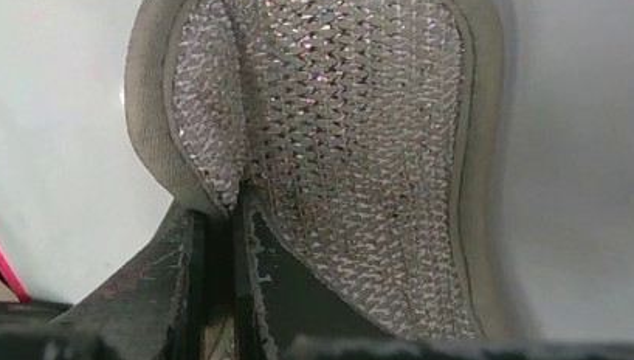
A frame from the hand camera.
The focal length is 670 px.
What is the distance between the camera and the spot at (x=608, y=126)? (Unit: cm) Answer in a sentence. That's 15.0 centimeters.
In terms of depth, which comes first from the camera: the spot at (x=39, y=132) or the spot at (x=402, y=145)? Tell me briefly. Going with the spot at (x=402, y=145).
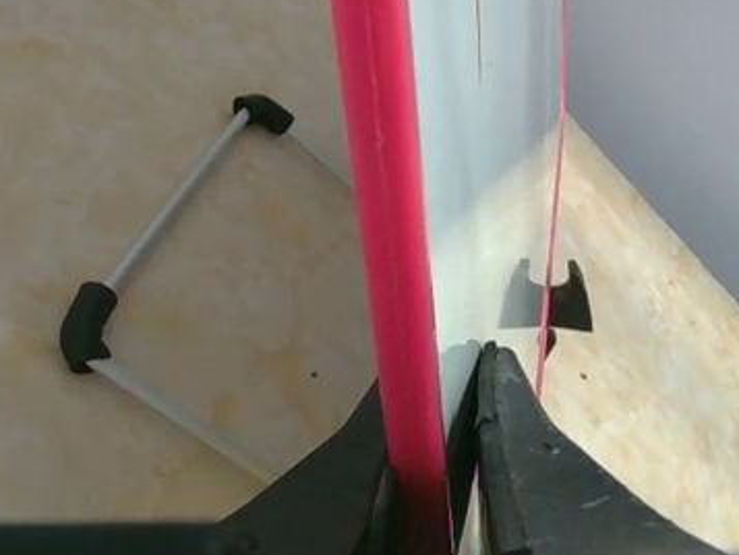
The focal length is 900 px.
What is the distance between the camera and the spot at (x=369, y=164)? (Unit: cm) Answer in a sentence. That's 8.5 centimeters.
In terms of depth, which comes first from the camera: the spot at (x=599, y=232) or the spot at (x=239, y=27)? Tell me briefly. Going with the spot at (x=239, y=27).
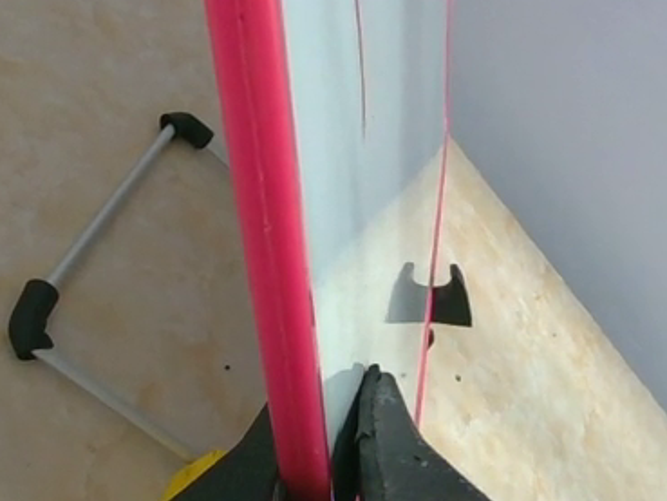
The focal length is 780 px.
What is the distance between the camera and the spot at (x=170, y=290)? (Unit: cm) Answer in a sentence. That's 29.1 centimeters.
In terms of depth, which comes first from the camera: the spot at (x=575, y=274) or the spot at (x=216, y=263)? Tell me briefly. Going with the spot at (x=216, y=263).
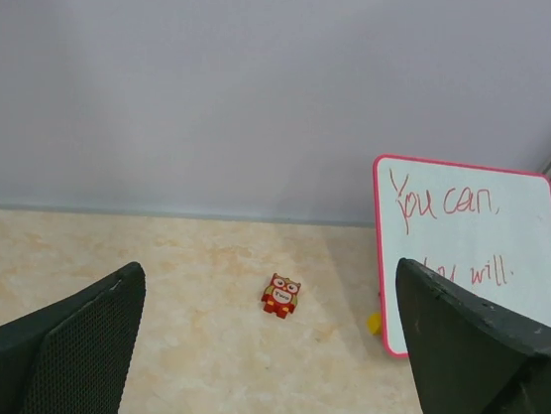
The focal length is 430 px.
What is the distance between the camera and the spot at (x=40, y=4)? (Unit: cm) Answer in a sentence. That's 54.3 centimeters.
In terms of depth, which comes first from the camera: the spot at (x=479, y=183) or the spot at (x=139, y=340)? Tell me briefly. Going with the spot at (x=139, y=340).
